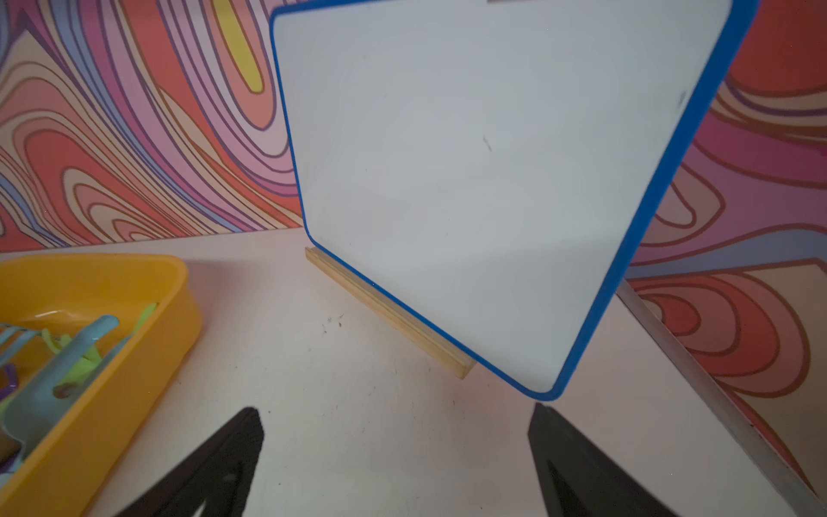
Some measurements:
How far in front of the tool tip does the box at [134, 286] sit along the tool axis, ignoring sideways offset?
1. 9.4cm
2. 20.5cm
2
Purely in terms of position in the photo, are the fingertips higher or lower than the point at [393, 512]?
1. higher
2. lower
1
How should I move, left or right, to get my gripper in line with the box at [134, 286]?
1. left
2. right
1
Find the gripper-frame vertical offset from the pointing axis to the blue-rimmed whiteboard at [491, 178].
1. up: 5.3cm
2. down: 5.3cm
1
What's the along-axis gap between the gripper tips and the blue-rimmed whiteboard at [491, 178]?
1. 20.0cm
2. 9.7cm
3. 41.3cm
2
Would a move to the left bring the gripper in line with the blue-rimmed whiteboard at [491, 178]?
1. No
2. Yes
1
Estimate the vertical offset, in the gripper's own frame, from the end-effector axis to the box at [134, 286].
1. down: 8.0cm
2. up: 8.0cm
1
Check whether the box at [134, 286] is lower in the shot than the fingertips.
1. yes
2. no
2
